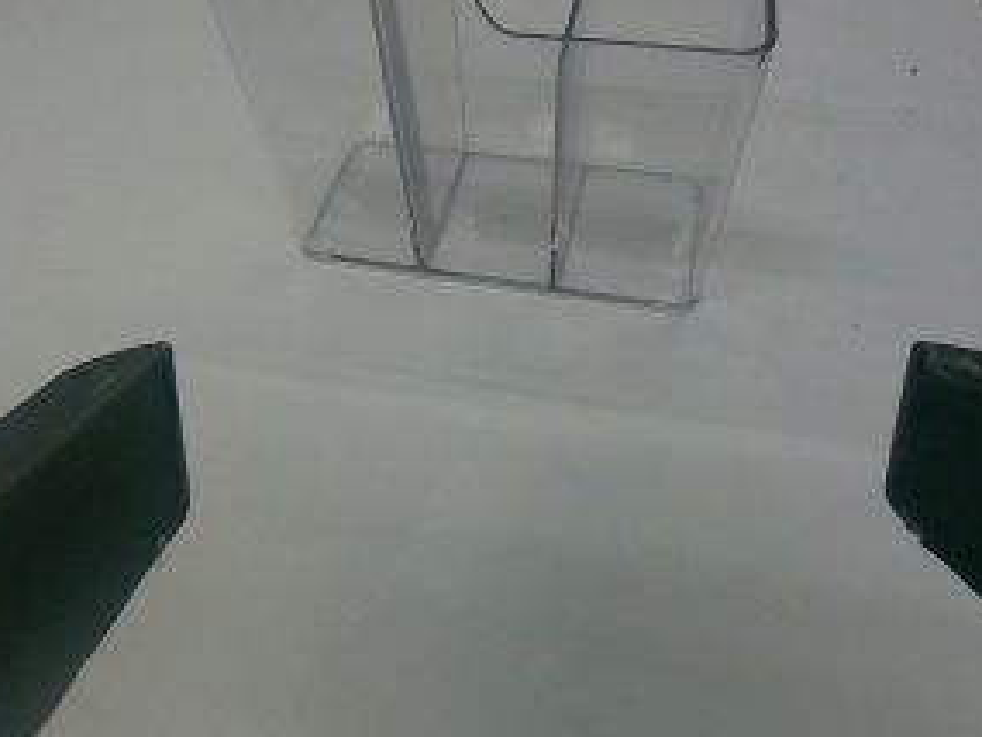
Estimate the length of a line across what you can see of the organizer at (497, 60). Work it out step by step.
Real size ≈ 12.3 cm
Edge pixels: (253, 108), (752, 108)
Size in pixels = 752 - 253 = 499 px
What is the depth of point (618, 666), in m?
0.162
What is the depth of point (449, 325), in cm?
22.3
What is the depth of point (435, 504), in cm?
18.8
